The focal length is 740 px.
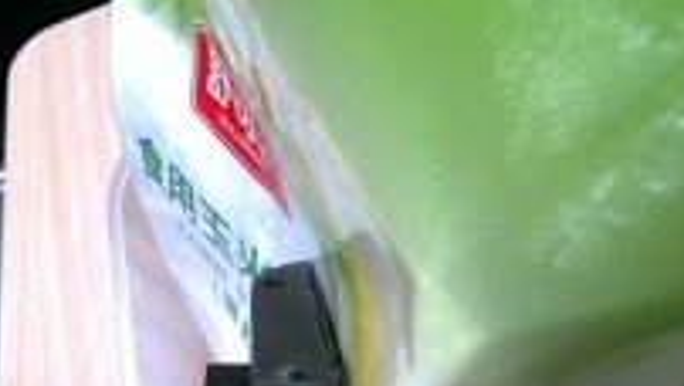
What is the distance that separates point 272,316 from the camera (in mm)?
91

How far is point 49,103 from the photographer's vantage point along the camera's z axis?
33.2 cm

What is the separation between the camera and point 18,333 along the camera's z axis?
10.67 inches

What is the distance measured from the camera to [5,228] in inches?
11.79

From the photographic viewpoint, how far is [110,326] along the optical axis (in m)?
0.263

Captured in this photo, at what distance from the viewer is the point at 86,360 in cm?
25.9

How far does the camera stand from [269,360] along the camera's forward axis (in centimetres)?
8.1

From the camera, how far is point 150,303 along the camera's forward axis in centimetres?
16.7

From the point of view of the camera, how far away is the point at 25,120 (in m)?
0.330
